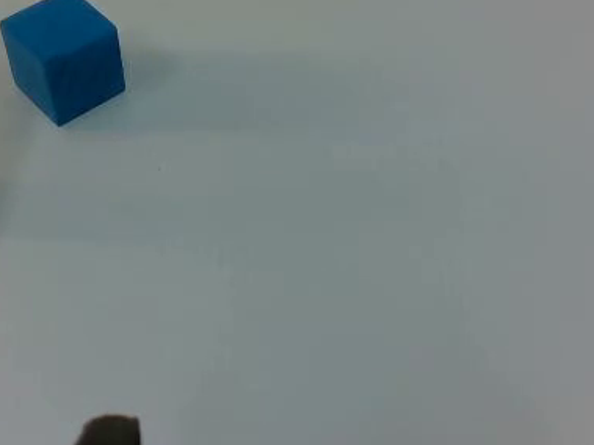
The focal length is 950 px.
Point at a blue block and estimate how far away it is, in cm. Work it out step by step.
Position in the image: (63, 47)
Edges: (39, 3), (92, 108)
Apparent size = √((92 − 39)² + (108 − 3)²) = 118 px
Physical size ≈ 6.6 cm
Depth = focal length × physical size ÷ apparent size = 950 × 6.6 ÷ 118 = 53.1 cm
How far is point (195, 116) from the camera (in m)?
0.56
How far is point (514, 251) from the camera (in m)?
0.48
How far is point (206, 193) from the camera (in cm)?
51.7
